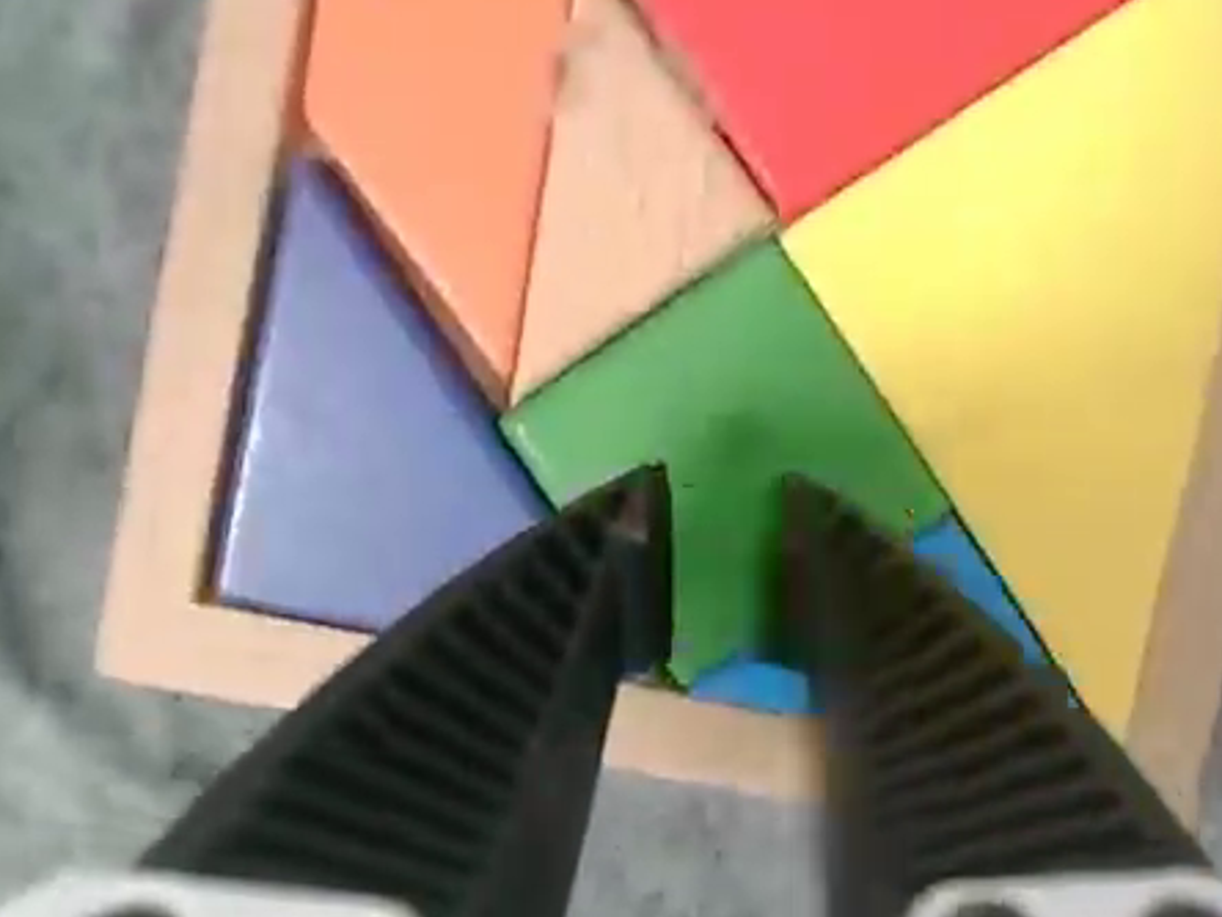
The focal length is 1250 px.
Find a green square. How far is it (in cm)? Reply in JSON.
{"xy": [738, 397], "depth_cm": 13.9}
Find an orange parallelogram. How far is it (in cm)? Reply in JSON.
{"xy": [422, 37], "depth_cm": 13.9}
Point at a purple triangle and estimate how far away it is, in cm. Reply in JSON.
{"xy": [367, 450], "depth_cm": 14.0}
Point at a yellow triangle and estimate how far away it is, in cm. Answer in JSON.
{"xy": [1096, 342], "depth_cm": 14.0}
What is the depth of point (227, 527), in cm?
14.1
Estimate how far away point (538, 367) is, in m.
0.140
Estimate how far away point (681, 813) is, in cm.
14.8
